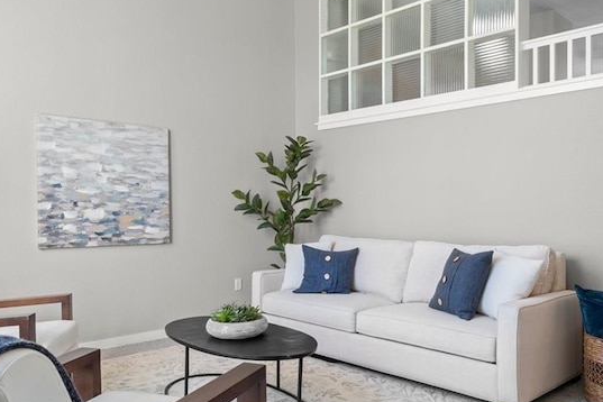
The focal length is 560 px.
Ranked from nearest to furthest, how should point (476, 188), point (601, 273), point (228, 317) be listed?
point (228, 317) < point (601, 273) < point (476, 188)

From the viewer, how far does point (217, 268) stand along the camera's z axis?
533 cm

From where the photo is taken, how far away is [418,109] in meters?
4.72

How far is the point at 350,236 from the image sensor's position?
531 cm

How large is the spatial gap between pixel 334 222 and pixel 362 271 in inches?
45.1

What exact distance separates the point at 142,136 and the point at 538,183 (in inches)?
126

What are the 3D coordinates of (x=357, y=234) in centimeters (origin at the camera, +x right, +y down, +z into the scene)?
(55, 32, 525)

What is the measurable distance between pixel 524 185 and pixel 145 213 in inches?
121

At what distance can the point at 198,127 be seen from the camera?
17.2 ft

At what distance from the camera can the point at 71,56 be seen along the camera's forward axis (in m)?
4.54

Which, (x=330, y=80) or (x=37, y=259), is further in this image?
(x=330, y=80)

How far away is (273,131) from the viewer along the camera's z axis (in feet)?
19.1

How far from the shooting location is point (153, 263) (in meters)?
4.91

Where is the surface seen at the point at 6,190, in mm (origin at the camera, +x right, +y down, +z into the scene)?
(-2062, -66, 4204)

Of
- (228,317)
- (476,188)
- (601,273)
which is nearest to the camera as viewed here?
(228,317)

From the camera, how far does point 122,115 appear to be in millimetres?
4783

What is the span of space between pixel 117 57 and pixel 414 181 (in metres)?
2.66

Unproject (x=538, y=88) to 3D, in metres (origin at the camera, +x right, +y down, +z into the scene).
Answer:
(1.71, -0.81, 3.86)

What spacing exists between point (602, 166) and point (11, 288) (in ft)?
13.7

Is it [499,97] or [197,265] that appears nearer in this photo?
[499,97]

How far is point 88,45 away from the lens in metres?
4.63

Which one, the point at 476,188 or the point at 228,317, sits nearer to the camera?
the point at 228,317

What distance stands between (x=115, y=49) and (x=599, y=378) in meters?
4.27
